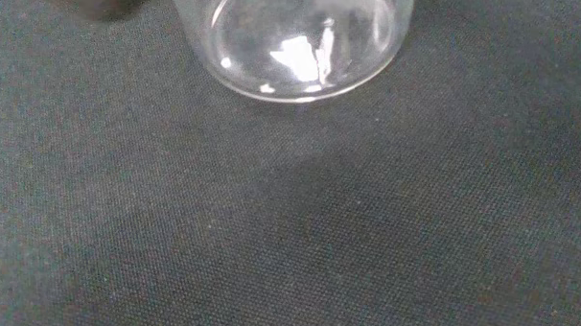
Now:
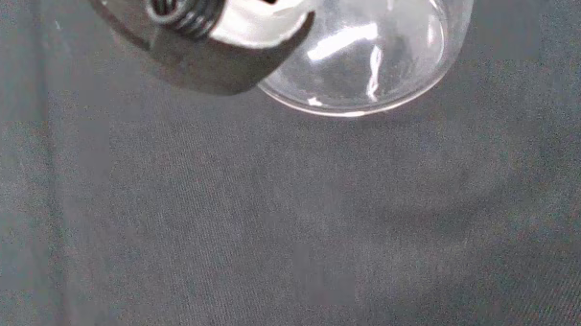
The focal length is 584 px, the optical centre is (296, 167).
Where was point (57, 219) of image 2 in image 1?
out of view
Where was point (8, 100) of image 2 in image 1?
out of view
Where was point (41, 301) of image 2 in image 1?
out of view
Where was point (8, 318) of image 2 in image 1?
out of view
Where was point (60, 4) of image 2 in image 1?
out of view
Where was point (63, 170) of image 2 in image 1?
out of view
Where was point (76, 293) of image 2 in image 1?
out of view
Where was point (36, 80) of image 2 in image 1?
out of view
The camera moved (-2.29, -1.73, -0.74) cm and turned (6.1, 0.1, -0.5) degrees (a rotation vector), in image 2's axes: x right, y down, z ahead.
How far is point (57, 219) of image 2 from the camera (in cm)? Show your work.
Match in image 1: out of view, so can't triangulate
Depth ≈ 17.4 cm
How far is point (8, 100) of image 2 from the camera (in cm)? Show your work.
Match in image 1: out of view, so can't triangulate
Depth ≈ 20.6 cm
